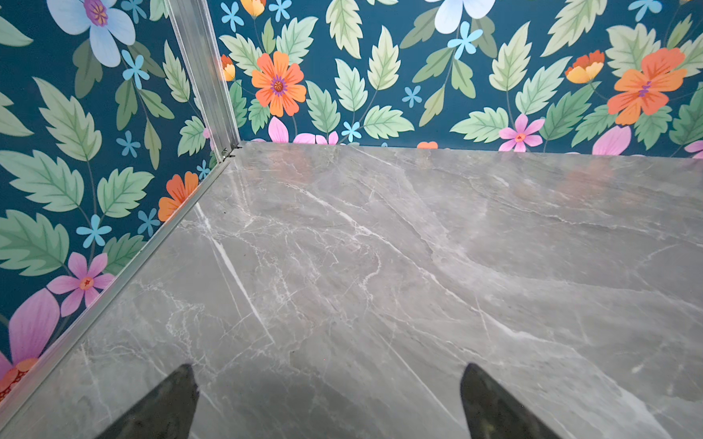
Out of the point at x=579, y=251 and the point at x=219, y=373, which is closer in?
Answer:
The point at x=219, y=373.
Guess how far the point at x=154, y=92 is from the lens. Write numbers in words.
Answer:
Thirty-three centimetres.
Would the point at x=583, y=261 be more than 43 centimetres from the camera in this shot?
Answer:
Nope.
How distant is the point at x=368, y=110 from the point at x=583, y=261? Write numbers in words.
Answer:
Thirty-two centimetres.
How much distance separates the camera from the point at x=368, y=110? Write numbers in words.
Answer:
Forty-three centimetres.
If you measured straight from the point at x=544, y=101 to the point at x=154, y=92 with a ruler, what would you get? Write numbers in words.
Answer:
Fifty-three centimetres.
Checking: how far is the point at x=544, y=101 from my camera right now? Write numbers in words.
Answer:
Forty centimetres.
